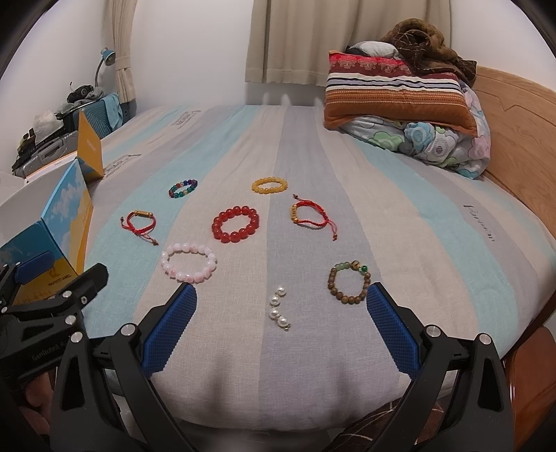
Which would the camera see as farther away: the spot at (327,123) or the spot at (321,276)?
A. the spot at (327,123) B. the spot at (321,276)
A.
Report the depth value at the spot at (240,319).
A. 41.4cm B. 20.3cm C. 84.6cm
B.
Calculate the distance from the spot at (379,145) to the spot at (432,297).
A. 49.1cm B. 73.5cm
B.
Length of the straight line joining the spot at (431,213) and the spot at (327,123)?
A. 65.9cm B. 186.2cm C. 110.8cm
A.
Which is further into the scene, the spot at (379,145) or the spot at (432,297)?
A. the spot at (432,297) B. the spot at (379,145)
B.
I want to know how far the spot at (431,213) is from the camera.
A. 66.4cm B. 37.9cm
B.
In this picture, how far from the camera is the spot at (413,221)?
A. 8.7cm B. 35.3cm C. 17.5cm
B.
